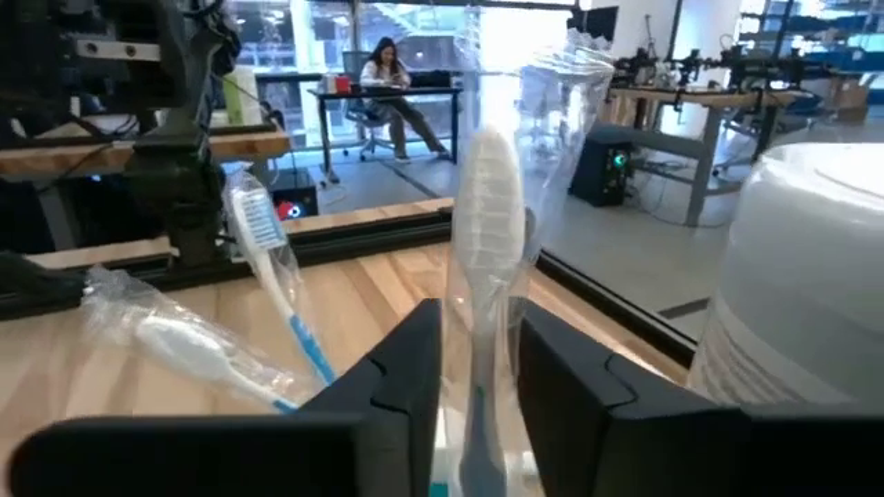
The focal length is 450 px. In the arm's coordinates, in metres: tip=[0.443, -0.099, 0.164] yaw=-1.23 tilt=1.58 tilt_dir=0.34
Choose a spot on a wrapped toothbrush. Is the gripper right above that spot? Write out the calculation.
Wrapped toothbrush: pixel (486, 242)
Where the gripper would land: (483, 320)
Gap right in the picture ≈ 0.001 m
Gap up in the picture ≈ -0.004 m
Picture right, in the arm's axes = (cos(yaw), sin(yaw)) = (cos(-1.23), sin(-1.23)) = (0.334, -0.942)
Picture up, in the arm's axes = (-sin(yaw), cos(yaw)) = (0.942, 0.334)
Move = gap right * picture right + gap up * picture up = 0.001 * (0.334, -0.942) + (-0.004) * (0.942, 0.334) = (-0.003, -0.002) m
Target = tip + move = (0.443, -0.099) + (-0.003, -0.002) = (0.440, -0.101) m
Distance to move = sqrt((-0.003)^2 + (-0.002)^2) = 0.004 m
Lined up (within 0.02 m)? 0.004 < 0.02, so yes
